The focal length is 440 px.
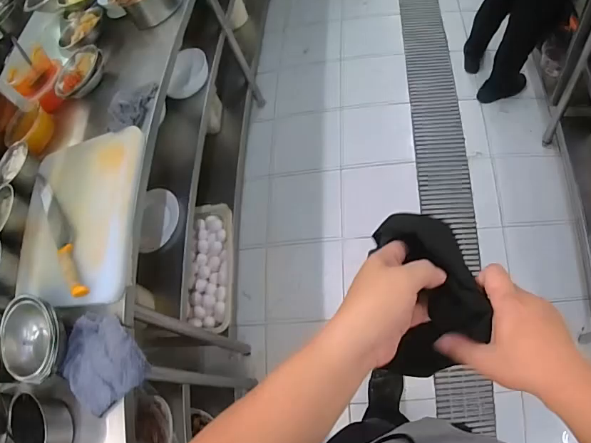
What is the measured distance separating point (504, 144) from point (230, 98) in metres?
1.144

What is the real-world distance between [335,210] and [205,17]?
92.5cm

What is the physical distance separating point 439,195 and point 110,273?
121.3 cm

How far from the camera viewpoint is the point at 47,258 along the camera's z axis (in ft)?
2.832

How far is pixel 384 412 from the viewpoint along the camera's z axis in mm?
1317

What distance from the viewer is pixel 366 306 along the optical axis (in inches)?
13.85

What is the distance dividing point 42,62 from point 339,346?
1.204 metres

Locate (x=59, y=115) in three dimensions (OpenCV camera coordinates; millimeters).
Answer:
(-714, -327, 1143)

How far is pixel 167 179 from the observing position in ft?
4.278

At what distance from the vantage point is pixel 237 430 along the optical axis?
328mm

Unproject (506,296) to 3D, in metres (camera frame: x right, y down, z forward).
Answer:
(0.194, 0.068, 0.370)

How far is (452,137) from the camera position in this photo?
1.674 meters

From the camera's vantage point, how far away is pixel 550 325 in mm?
343

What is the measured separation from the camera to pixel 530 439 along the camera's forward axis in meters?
1.189

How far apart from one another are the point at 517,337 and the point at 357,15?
6.772ft

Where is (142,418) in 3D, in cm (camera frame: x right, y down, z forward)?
(-41.3, 47.2, 99.3)

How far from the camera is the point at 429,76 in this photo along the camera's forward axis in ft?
5.964
